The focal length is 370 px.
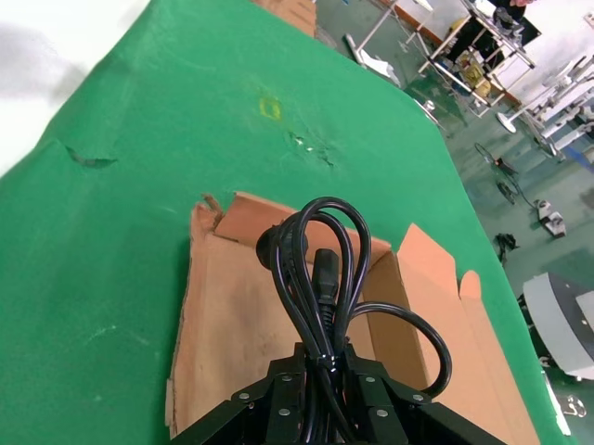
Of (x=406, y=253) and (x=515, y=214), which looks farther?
(x=515, y=214)

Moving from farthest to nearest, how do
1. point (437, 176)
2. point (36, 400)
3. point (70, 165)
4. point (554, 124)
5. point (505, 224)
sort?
1. point (554, 124)
2. point (505, 224)
3. point (437, 176)
4. point (70, 165)
5. point (36, 400)

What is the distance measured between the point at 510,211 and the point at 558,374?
5.056 feet

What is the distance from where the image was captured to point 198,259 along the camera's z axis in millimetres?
281

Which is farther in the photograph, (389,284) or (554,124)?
(554,124)

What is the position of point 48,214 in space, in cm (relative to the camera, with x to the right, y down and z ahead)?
(-17.6, -0.7, 25.3)

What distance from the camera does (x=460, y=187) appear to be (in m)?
0.703

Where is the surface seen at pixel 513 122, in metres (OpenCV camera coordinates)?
(2.989, -1.420, 5.015)

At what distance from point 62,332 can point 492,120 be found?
525.9 cm

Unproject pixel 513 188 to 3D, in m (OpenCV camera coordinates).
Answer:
(2.102, -0.353, 3.533)

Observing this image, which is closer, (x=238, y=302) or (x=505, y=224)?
(x=238, y=302)

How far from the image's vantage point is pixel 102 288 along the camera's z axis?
9.91 inches

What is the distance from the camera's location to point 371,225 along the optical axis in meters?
0.470

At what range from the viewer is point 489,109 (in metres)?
4.806

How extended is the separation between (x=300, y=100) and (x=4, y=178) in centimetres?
39.6

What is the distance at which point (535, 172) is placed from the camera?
425.1 centimetres

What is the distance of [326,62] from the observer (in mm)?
683

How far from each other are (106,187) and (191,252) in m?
0.099

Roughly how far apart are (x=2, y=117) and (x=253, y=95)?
0.284 m

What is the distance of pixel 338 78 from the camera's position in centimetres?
67.2

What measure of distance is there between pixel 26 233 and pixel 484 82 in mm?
4825

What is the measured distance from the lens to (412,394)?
111mm

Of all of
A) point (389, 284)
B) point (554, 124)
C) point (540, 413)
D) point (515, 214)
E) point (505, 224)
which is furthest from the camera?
point (554, 124)
